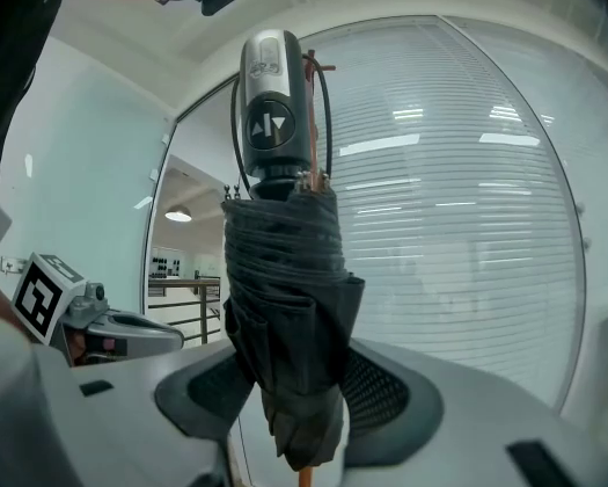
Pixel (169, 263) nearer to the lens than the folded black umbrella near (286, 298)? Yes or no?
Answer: No
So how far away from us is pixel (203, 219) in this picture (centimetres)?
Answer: 308.6 centimetres
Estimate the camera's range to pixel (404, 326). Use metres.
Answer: 0.328 metres
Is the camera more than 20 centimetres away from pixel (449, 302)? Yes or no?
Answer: Yes
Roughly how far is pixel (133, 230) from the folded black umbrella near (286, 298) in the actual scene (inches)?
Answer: 52.3 inches
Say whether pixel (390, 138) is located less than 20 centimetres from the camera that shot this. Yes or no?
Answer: No
